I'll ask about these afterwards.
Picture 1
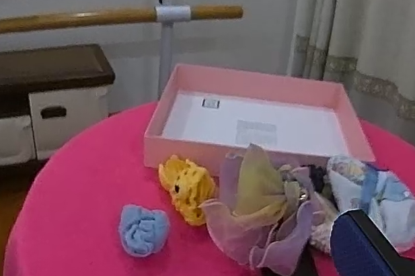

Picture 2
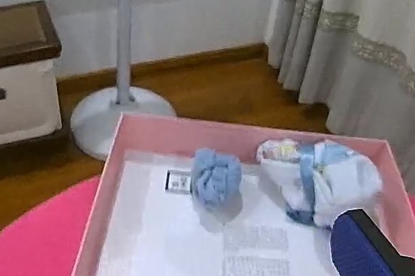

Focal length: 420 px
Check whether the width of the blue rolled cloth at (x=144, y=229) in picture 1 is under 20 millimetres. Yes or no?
no
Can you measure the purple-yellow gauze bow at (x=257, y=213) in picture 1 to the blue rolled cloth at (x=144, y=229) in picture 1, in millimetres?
around 108 millimetres
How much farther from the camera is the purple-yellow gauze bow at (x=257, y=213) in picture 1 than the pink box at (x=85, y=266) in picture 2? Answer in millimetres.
70 millimetres
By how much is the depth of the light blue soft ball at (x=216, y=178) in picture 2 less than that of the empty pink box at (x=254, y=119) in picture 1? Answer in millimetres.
297 millimetres
